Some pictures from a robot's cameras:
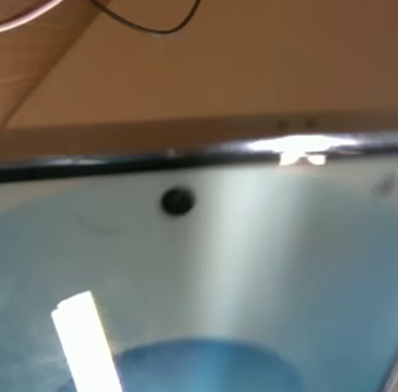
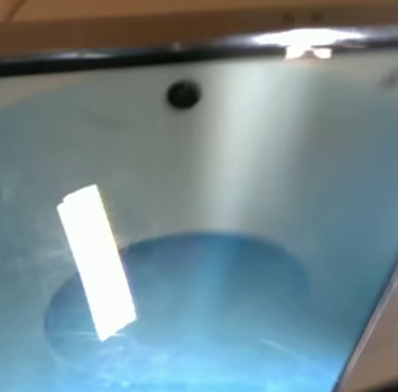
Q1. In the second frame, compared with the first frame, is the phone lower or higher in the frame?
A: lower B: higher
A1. B

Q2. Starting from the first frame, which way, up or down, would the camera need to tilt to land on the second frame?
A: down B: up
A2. A

